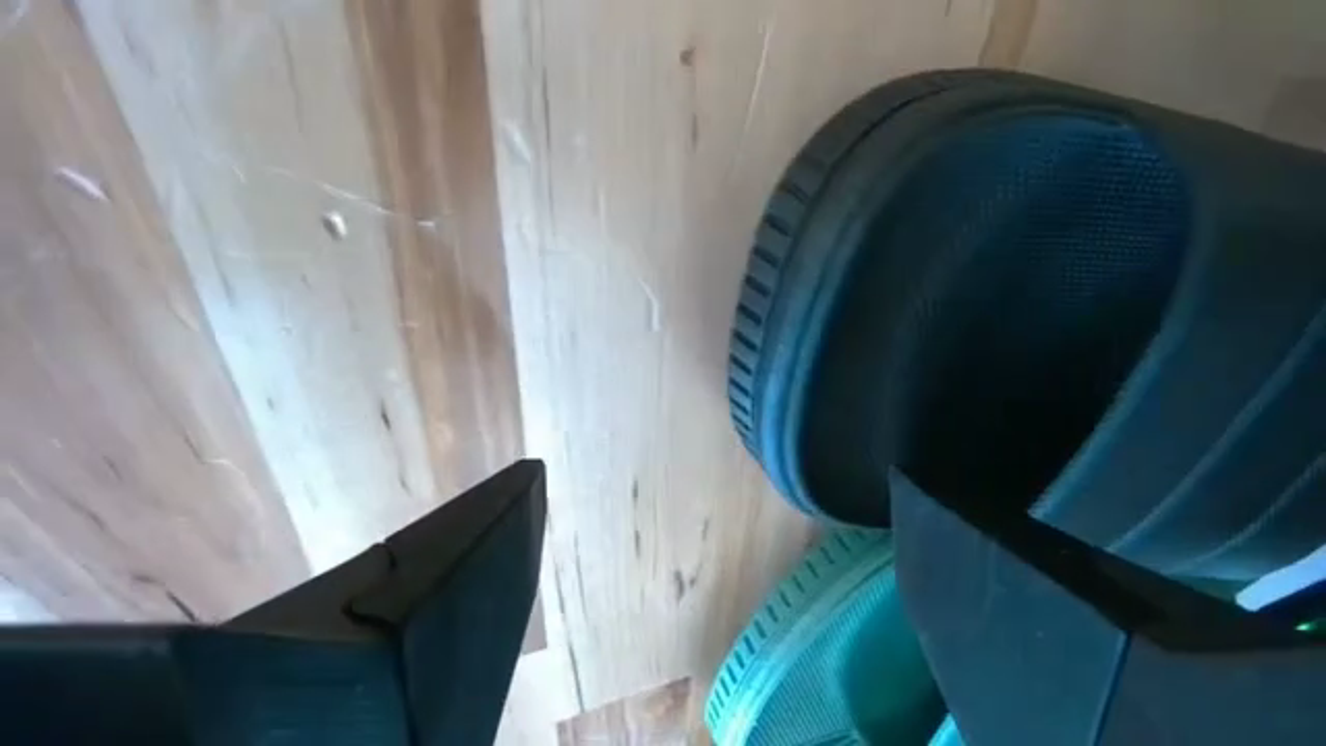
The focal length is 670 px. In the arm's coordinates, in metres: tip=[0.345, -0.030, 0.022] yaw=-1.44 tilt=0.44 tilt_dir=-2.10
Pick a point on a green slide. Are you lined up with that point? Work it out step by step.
Green slide: pixel (813, 641)
Where the gripper would land: (655, 378)
Gap right in the image ≈ 0.034 m
Gap up in the image ≈ -0.075 m
Image right, in the arm's axes = (cos(yaw), sin(yaw)) = (cos(-1.44), sin(-1.44)) = (0.130, -0.991)
Image up, in the arm's axes = (-sin(yaw), cos(yaw)) = (0.991, 0.130)
Move = gap right × image right + gap up × image up = 0.034 × (0.130, -0.991) + (-0.075) × (0.991, 0.130) = (-0.070, -0.043) m
Target = tip + move = (0.345, -0.030) + (-0.070, -0.043) = (0.275, -0.073) m
Length of the move = √((-0.070)² + (-0.043)²) = 0.082 m
Lined up (within 0.02 m)? 0.082 ≥ 0.02, so no
